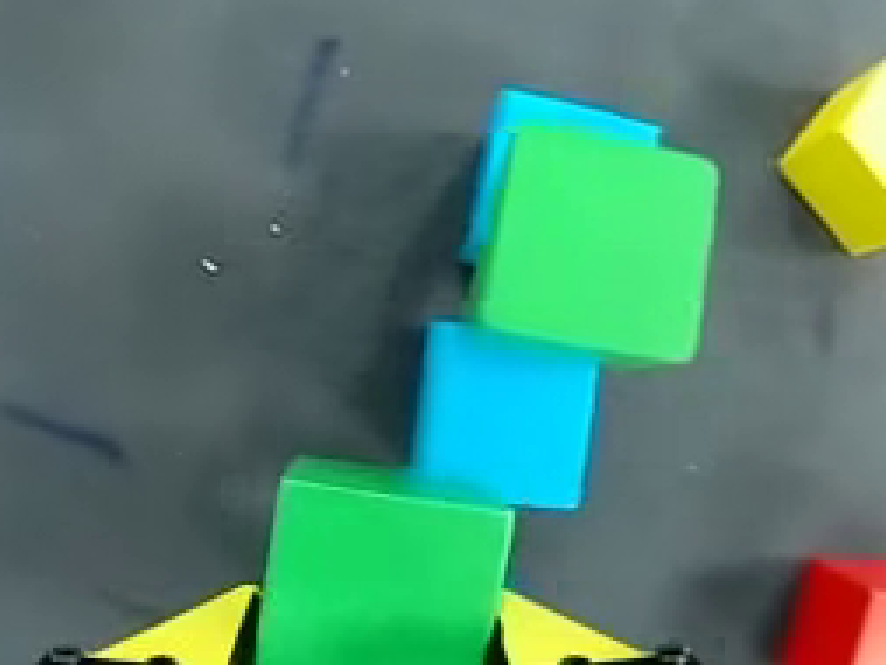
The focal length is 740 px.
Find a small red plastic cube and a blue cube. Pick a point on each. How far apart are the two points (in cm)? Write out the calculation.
Small red plastic cube: at (873, 624), depth ≈ 11.6 cm
Blue cube: at (509, 407), depth ≈ 12.4 cm
Difference in the image plane ≈ 9.4 cm
Depth difference = 12.4 − 11.6 = 0.8 cm
Straight-line distance = √(difference in the image plane² + depth difference²) = √(9.4² + 0.8²) = 9.4 cm
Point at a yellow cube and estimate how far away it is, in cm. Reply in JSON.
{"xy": [880, 159], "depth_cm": 12.2}
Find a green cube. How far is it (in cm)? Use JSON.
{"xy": [383, 579], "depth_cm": 8.8}
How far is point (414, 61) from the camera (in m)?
0.160
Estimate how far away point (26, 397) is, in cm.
15.9
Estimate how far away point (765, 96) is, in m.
0.155
